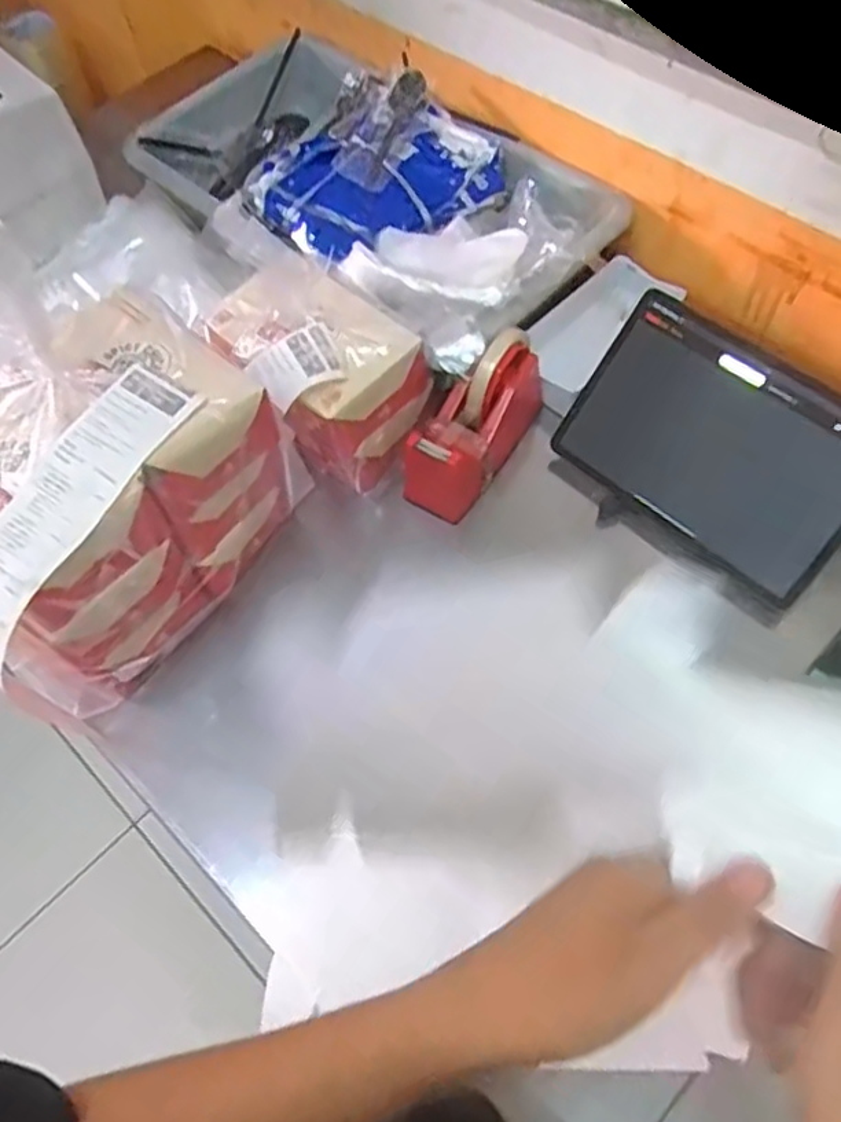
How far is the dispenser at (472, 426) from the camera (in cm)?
73.5
